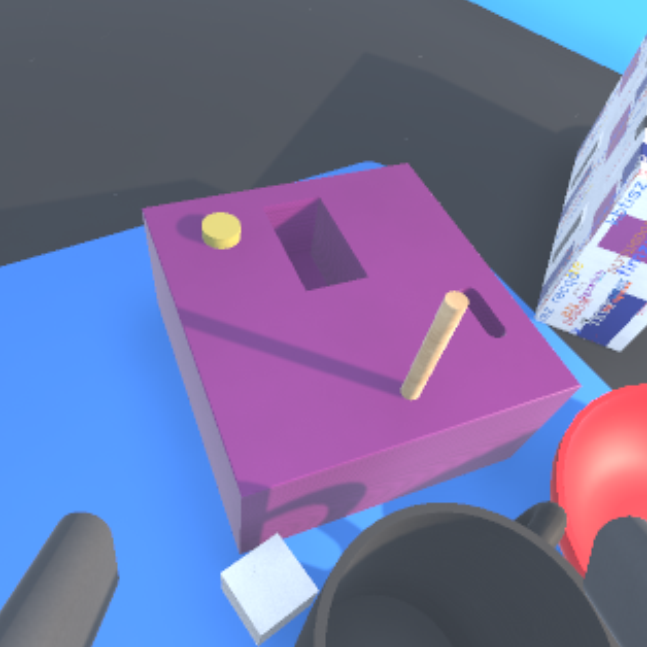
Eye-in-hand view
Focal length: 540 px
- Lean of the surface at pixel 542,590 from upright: 0°
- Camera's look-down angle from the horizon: 50°
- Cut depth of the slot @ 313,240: 40 millimetres
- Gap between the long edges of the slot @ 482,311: 10 millimetres
